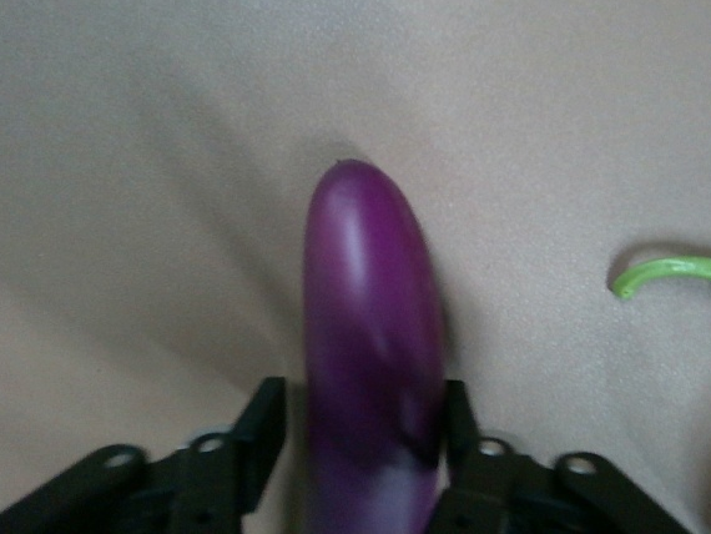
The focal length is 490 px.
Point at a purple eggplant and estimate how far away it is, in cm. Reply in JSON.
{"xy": [371, 297], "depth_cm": 13.0}
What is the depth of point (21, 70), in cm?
14.9
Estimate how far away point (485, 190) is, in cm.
15.0
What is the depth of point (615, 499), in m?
0.096
